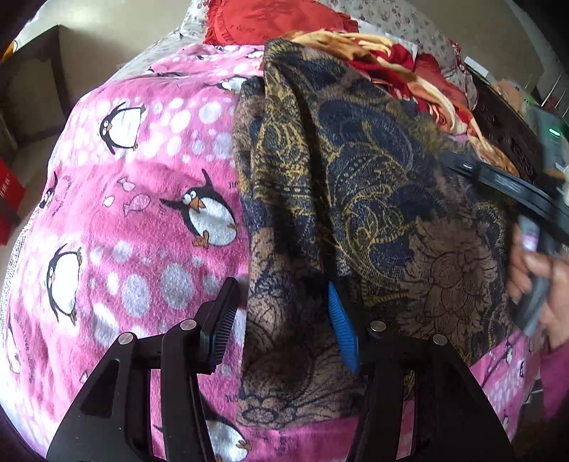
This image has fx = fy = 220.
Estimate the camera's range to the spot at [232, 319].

100mm.

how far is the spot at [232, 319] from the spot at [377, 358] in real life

69mm.

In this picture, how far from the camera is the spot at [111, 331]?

82mm.

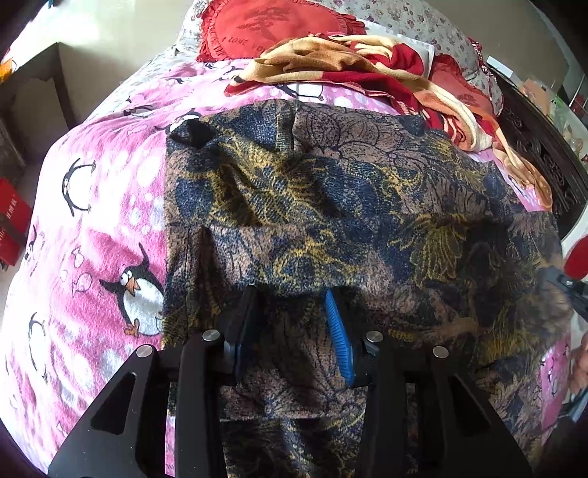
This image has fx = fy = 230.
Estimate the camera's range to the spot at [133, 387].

48mm.

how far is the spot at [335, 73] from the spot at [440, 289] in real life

214mm.

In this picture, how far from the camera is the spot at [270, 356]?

105mm.

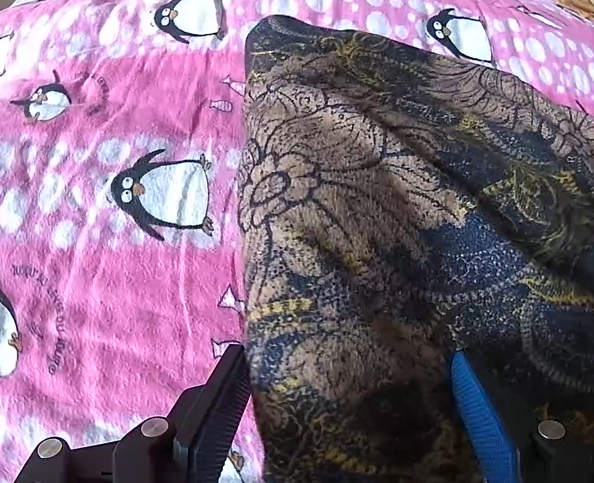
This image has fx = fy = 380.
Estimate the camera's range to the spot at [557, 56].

226mm.

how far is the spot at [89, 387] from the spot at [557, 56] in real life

365mm.

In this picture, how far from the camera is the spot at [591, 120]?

177mm.

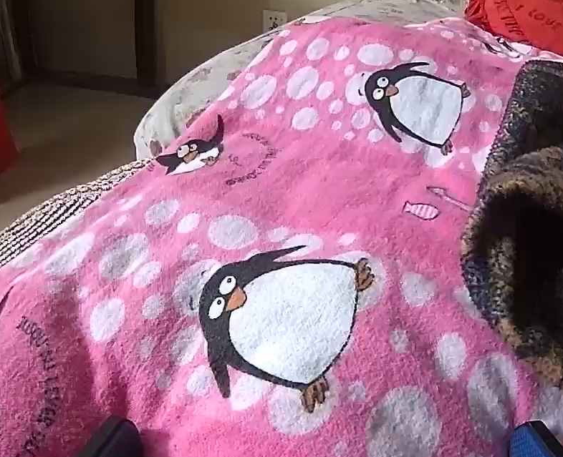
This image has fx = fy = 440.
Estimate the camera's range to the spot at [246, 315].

115mm.

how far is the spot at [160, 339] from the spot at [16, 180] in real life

1281mm.

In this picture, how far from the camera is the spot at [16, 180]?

1135mm.

